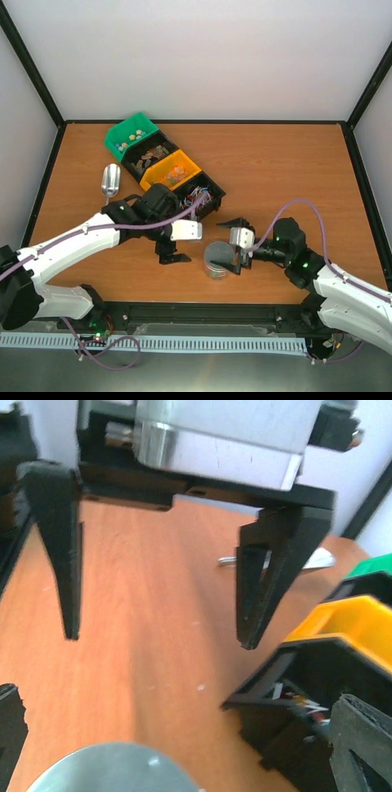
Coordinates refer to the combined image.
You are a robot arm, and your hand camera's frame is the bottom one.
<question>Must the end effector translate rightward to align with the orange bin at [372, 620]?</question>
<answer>Yes</answer>
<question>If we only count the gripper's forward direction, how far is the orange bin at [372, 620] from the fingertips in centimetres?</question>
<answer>About 26.6cm</answer>
